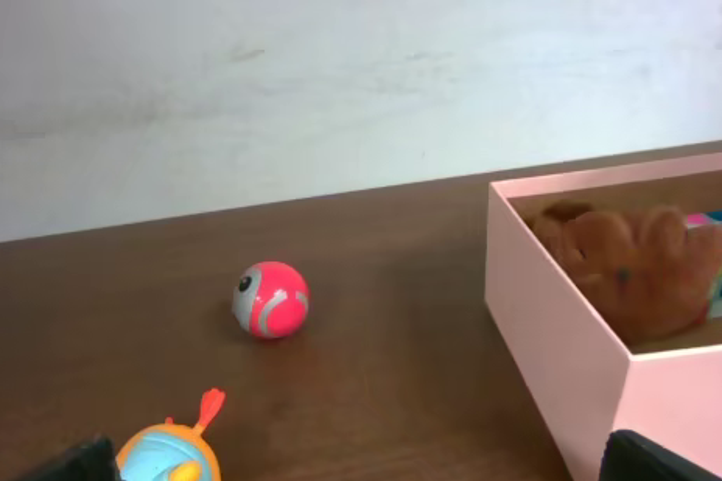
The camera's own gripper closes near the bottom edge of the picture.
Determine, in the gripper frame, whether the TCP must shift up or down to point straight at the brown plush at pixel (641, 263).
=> Down.
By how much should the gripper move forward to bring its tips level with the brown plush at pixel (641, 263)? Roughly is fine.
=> 22 centimeters.
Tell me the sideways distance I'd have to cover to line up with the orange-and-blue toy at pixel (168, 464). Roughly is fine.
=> 10 centimeters to the left.
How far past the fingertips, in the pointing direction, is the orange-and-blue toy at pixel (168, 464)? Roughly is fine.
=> 11 centimeters.
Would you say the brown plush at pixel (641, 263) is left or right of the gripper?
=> Right.
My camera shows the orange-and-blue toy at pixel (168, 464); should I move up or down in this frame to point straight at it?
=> Down.
